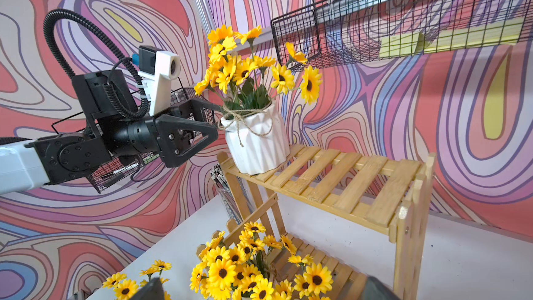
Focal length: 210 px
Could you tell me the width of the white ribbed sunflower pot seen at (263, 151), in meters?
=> 0.086 meters.
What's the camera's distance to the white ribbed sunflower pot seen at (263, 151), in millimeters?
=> 291 millimeters.
